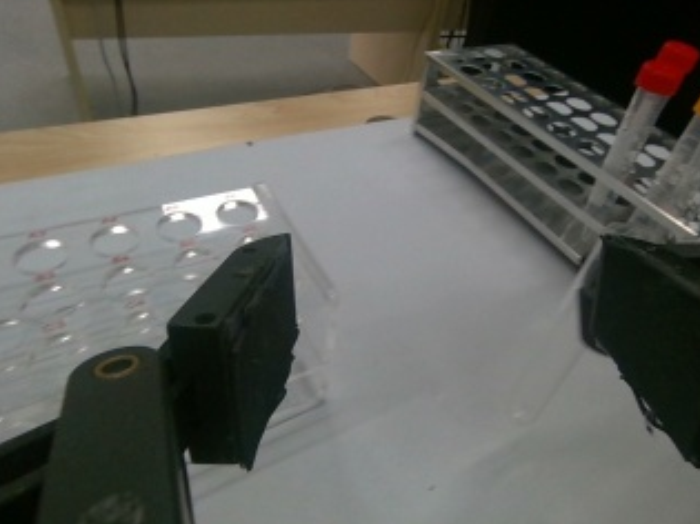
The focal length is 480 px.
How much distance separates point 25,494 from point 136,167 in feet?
1.043

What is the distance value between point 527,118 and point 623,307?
250mm

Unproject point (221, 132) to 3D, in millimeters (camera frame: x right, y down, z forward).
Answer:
(-111, -113, 431)

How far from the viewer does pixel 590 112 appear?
333 millimetres

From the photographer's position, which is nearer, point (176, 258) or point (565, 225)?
point (176, 258)

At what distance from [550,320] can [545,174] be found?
0.111 m

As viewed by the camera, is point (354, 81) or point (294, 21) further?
point (354, 81)

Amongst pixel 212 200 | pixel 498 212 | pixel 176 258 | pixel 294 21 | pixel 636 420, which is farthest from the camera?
pixel 294 21

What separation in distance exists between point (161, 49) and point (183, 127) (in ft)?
6.473

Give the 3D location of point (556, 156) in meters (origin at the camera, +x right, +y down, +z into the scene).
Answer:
(0.152, -0.077, 0.340)

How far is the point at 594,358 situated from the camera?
265 mm

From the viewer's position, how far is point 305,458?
0.690ft

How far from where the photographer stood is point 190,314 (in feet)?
0.246

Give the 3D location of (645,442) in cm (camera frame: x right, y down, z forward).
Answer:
(14.9, 9.1, 22.8)

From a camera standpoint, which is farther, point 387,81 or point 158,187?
point 387,81

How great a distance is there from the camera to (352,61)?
2.308 meters

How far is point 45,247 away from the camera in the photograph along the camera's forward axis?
18.8 centimetres

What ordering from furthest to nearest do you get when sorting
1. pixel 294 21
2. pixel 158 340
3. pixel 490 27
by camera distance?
pixel 294 21 > pixel 490 27 > pixel 158 340

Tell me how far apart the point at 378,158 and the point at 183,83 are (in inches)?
69.89

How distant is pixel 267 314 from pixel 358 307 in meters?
0.189

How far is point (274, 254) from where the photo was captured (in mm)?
98

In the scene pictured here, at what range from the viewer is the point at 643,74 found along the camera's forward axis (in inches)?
9.54

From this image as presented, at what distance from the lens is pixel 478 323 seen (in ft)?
0.904
